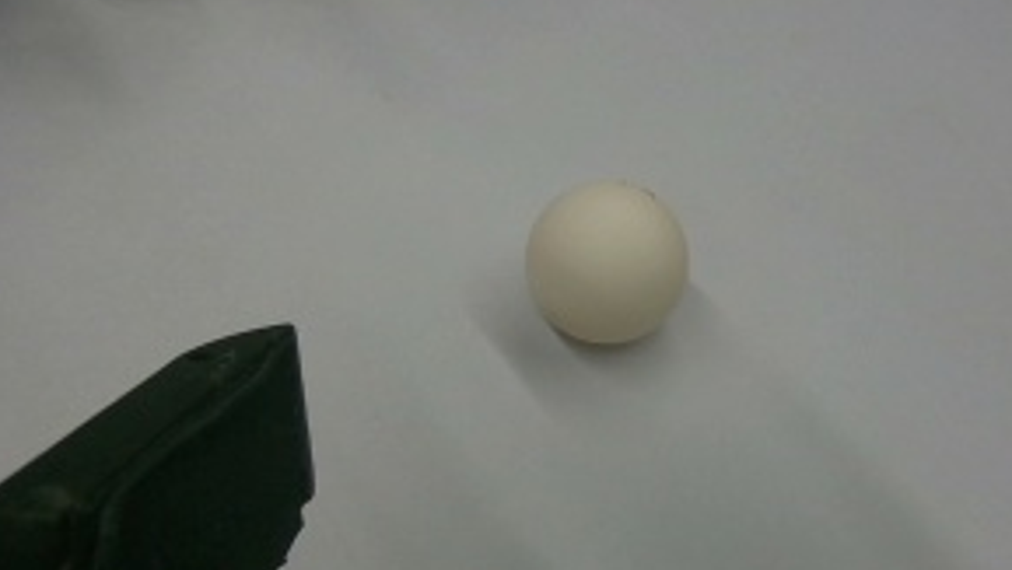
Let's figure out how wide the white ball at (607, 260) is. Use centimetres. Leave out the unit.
4
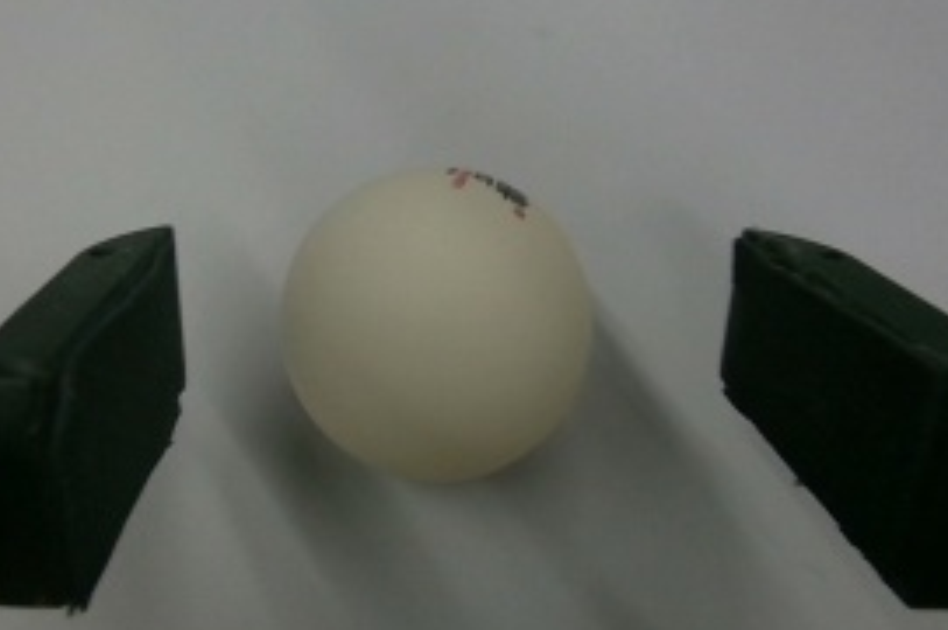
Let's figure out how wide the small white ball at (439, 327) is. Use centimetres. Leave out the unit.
4
